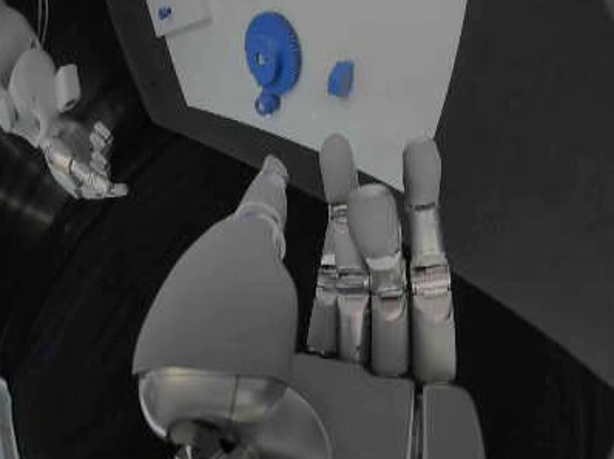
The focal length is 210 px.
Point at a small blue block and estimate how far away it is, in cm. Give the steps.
Position in the image: (341, 79)
Edge pixels: (340, 62), (340, 97)
Size in the image = 97 − 62 = 35 px
True size ≈ 2.2 cm
Depth = focal length × true size / size in the image = 210 × 2.2 / 35 = 13.2 cm
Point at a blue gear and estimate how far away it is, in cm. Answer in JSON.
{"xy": [272, 50], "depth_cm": 14.4}
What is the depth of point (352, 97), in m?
0.153
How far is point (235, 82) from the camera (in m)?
0.218
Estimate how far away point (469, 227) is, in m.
0.154
